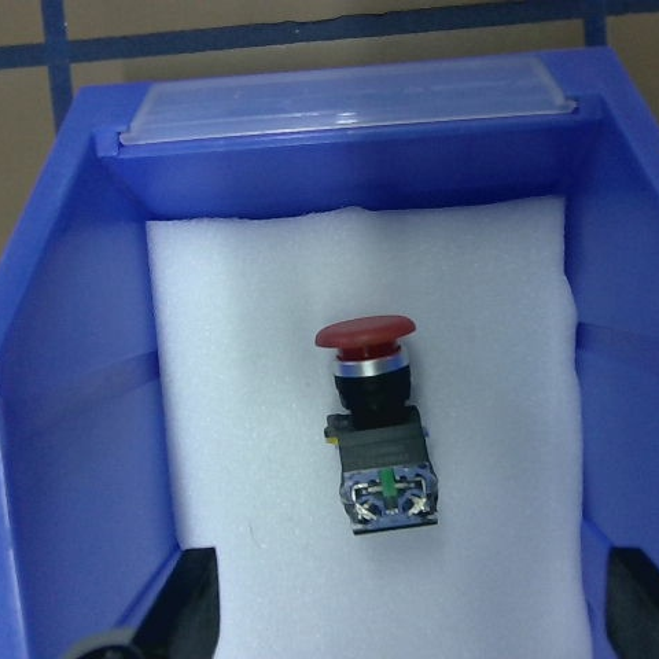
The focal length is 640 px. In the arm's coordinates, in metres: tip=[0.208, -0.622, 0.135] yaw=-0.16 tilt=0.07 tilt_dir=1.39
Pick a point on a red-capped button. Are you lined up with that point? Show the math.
Red-capped button: pixel (370, 337)
Going straight down, the gripper lands at: (404, 478)
Offset right in the picture ≈ -0.012 m
Offset up in the picture ≈ 0.053 m
Picture right, in the arm's axes = (cos(yaw), sin(yaw)) = (cos(-0.16), sin(-0.16)) = (0.987, -0.159)
Picture up, in the arm's axes = (-sin(yaw), cos(yaw)) = (0.159, 0.987)
Move = offset right * picture right + offset up * picture up = -0.012 * (0.987, -0.159) + 0.053 * (0.159, 0.987) = (-0.003, 0.054) m
New position = tip + move = (0.208, -0.622) + (-0.003, 0.054) = (0.205, -0.568) m
Length of the move = sqrt((-0.003)^2 + 0.054^2) = 0.054 m
Lined up (within 0.02 m)? 0.054 >= 0.02, so no
